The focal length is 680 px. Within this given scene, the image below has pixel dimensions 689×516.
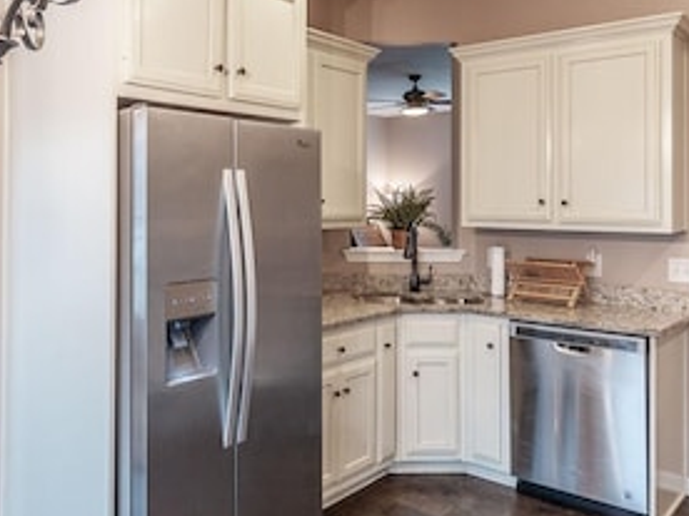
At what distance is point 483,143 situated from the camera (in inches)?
163

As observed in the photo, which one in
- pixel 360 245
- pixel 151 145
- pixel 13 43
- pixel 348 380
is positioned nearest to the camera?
pixel 13 43

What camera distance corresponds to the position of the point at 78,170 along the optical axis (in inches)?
88.0

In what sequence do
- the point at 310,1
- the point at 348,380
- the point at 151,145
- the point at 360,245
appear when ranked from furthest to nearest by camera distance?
1. the point at 360,245
2. the point at 310,1
3. the point at 348,380
4. the point at 151,145

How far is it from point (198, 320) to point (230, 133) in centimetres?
68

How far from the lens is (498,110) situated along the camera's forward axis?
4.05 metres

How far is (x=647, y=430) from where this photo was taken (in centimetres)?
338

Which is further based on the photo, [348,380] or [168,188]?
[348,380]

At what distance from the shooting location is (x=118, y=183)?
7.08 ft

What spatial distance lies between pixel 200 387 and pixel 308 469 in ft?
2.45

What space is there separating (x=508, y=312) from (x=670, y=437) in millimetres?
910

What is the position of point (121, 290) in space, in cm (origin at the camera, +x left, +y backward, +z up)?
(76, -220, -11)

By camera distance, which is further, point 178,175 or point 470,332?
point 470,332

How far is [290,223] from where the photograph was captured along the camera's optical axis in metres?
2.69

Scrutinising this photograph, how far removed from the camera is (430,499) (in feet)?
11.9

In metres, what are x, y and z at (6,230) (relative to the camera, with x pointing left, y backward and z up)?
(1.37, -2.54, 0.11)

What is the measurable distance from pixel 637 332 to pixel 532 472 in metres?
0.91

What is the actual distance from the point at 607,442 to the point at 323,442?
1334mm

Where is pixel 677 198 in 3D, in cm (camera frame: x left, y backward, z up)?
(-164, -372, 33)

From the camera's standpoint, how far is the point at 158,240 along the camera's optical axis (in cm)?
216

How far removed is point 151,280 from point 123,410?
1.48ft

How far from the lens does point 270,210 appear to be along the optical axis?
102 inches
